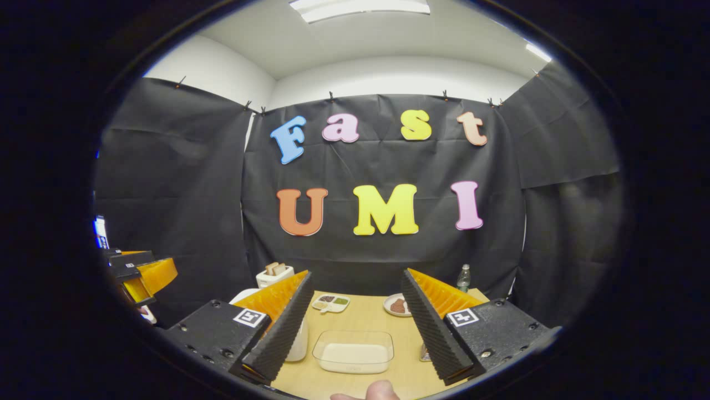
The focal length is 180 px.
**Need to know the nearer one: point (271, 276) or point (507, 186).
Options: point (271, 276) | point (507, 186)**
point (271, 276)

**The plate at (397, 304) is less than 30cm from camera, true?
Options: Yes | No**
No

**how about point (386, 253), is it farther than 200cm from the camera
Options: No | Yes**
No

**Tell me the distance from the camera to point (378, 192).
Options: 30.3cm | 185.0cm | 101.3cm | 55.4cm**
101.3cm

